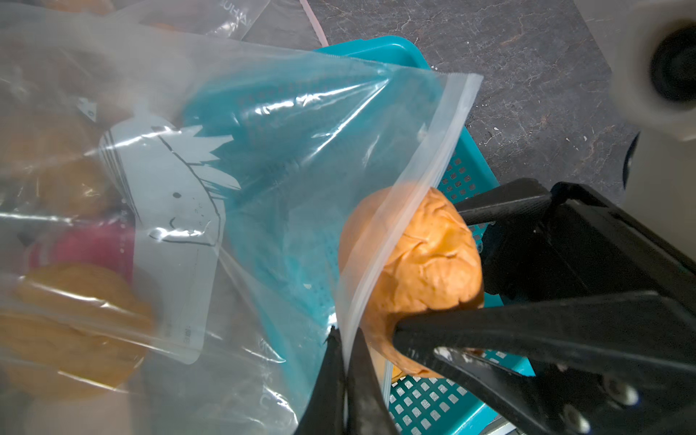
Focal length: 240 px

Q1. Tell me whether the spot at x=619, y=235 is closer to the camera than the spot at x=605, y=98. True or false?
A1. True

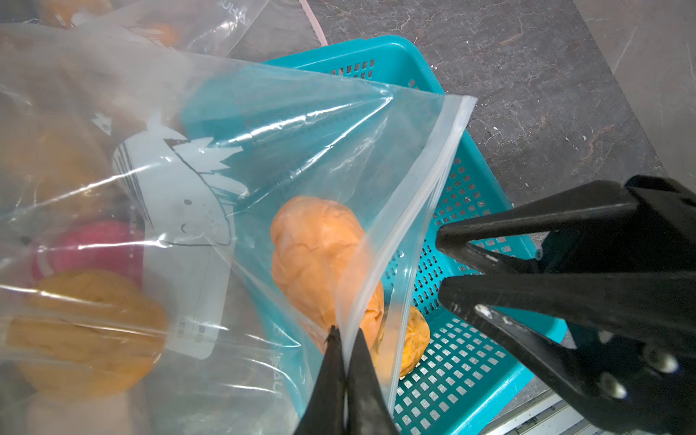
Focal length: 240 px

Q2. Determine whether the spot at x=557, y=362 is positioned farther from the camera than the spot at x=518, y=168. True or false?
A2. False

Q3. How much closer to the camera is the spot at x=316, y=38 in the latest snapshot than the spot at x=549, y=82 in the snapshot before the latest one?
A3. 4.1 in

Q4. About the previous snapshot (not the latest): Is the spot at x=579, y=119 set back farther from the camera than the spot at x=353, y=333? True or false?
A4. True

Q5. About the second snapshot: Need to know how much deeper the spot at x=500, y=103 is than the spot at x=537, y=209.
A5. ~13.4 in

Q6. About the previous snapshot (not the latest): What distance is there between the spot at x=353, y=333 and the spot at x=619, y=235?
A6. ~3.7 in

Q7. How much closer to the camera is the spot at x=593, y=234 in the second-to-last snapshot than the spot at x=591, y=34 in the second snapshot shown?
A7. 19.3 in

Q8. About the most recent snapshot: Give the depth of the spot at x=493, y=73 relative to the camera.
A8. ~18.3 in

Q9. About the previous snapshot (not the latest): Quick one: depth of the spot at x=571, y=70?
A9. ~20.5 in

